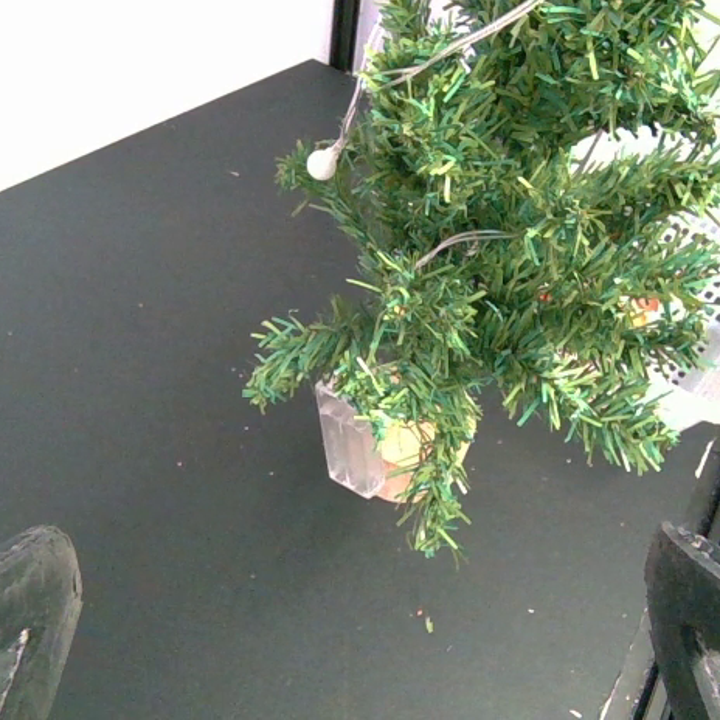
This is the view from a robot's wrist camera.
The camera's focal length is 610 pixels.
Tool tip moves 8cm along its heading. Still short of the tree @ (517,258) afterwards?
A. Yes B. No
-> A. Yes
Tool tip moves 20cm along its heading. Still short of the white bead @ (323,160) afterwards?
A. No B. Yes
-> B. Yes
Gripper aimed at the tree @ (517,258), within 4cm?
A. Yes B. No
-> B. No
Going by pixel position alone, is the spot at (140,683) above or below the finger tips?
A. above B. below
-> B. below
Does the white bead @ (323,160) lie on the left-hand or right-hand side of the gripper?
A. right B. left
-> B. left
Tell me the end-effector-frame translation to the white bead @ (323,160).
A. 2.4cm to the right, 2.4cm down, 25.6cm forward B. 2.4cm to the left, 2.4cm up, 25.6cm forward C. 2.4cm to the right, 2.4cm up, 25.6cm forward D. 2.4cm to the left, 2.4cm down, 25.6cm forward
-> B. 2.4cm to the left, 2.4cm up, 25.6cm forward
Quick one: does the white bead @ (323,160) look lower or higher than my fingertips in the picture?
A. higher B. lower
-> A. higher
